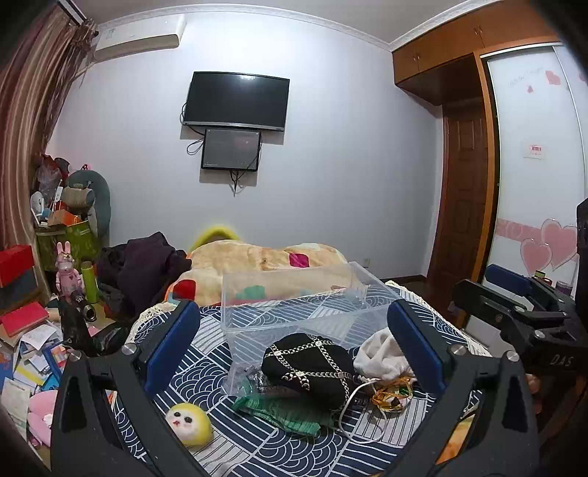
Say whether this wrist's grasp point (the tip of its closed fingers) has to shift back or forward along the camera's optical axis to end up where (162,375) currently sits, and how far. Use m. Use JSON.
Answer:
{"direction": "back", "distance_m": 0.066}

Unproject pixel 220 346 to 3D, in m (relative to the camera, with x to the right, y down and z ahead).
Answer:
(-0.110, 0.164, 0.297)

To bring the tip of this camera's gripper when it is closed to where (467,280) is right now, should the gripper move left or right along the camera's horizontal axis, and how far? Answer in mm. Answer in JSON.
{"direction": "right", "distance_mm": 105}

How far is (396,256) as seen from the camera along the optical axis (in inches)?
84.60

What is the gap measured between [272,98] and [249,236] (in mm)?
1050

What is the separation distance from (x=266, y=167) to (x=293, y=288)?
1328 millimetres

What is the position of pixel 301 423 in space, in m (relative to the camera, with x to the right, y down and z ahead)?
(0.007, 0.182, 0.164)

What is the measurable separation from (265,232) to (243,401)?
1541 millimetres

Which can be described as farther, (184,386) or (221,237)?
(221,237)

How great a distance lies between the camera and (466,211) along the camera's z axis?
171.7cm

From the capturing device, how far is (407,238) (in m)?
2.14

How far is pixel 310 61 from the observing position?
1.46m

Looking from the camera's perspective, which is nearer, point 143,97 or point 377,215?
point 143,97

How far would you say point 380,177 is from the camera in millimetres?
1882

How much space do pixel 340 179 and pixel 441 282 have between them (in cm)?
155.6

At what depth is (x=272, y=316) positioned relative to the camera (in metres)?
0.38

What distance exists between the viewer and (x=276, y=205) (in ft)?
5.52

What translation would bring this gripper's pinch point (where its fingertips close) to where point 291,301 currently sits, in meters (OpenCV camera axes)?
(-0.005, 0.092, 0.304)

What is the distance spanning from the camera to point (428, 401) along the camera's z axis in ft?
0.60

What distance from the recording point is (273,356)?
209 millimetres

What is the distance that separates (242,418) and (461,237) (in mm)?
2354

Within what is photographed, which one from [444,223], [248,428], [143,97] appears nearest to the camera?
[248,428]

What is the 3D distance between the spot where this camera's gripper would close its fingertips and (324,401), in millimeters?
119

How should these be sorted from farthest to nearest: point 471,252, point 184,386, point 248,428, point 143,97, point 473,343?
point 471,252, point 143,97, point 473,343, point 184,386, point 248,428

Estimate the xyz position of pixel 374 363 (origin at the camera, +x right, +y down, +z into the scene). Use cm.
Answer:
(8.3, 13.0, 19.6)

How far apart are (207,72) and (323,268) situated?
5.368 feet

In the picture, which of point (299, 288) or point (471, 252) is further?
point (471, 252)
